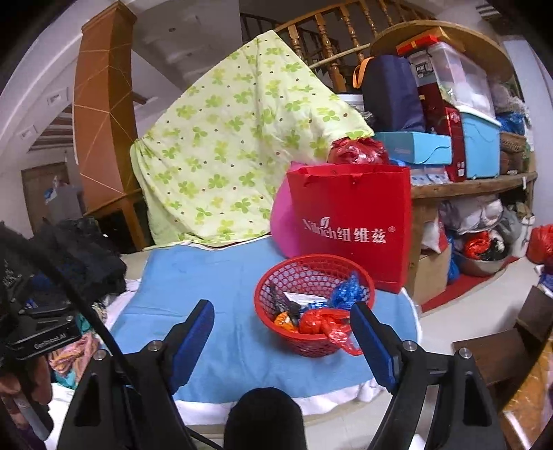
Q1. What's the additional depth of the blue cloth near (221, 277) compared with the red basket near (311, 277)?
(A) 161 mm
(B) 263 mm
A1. (B) 263 mm

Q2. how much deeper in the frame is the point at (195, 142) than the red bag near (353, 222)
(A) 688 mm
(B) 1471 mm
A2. (A) 688 mm

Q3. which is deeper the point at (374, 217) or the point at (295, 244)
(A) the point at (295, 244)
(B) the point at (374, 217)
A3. (A) the point at (295, 244)

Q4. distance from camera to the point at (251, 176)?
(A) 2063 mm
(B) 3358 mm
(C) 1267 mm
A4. (C) 1267 mm

